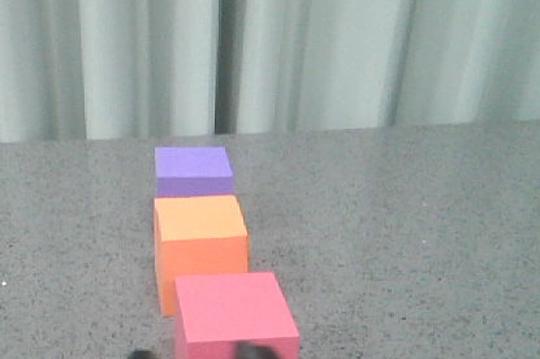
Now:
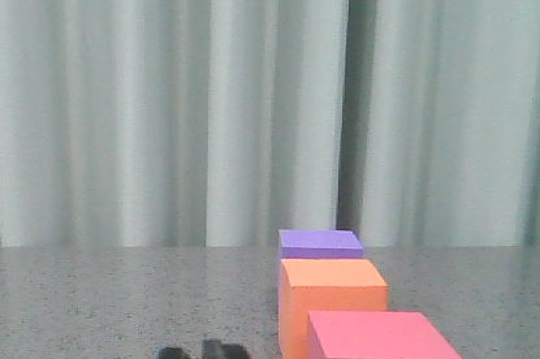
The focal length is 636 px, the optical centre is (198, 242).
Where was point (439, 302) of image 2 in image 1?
[301, 208]
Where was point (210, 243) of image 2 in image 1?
[90, 135]
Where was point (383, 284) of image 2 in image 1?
[244, 232]
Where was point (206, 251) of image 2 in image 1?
[86, 147]
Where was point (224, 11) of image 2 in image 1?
out of view
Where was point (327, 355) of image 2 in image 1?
[187, 339]
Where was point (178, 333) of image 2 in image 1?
[61, 265]
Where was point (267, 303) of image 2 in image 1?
[145, 219]
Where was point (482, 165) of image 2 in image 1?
[352, 49]
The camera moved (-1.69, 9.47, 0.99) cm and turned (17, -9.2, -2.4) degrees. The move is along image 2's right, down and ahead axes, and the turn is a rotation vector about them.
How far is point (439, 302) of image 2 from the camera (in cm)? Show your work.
Same point in image 1: (301, 208)
Lens distortion: small
Corrected for the turn = (301, 208) rotated by (-17, 9.2, 2.4) degrees = (413, 410)
Disparity in y = 410 - 302 = 108 px
Pixels from centre = 410 - 242 = 168 px
Depth = (focal length × move down - pixels from centre × move ahead) / disparity = (636 × 9.47 - 168 × 0.99) / 108 = (6022.92 - 166.32) / 108 = 5856.6 / 108 = 54.2 cm
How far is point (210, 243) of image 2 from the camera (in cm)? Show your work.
Same point in image 1: (90, 135)
Lens distortion: small
Corrected for the turn = (90, 135) rotated by (-17, 9.2, 2.4) degrees = (195, 323)
Disparity in y = 323 - 243 = 80 px
Pixels from centre = 323 - 242 = 81 px
Depth = (focal length × move down - pixels from centre × move ahead) / disparity = (636 × 9.47 - 81 × 0.99) / 80 = (6022.92 - 80.19) / 80 = 5942.73 / 80 = 74.3 cm
